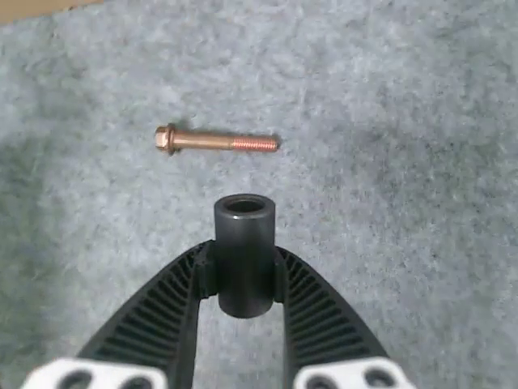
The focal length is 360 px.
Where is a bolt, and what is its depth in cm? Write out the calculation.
Pixel: (171, 139)
Endpoints: (155, 138), (275, 138)
Apparent span = 275 - 155 = 120 px
Physical span: about 7.4 cm
Depth = focal length * physical span / apparent span = 360 * 7.4 / 120 = 22.2 cm
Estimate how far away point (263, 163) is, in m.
0.23
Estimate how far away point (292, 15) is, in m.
0.23
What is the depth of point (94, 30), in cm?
24.2
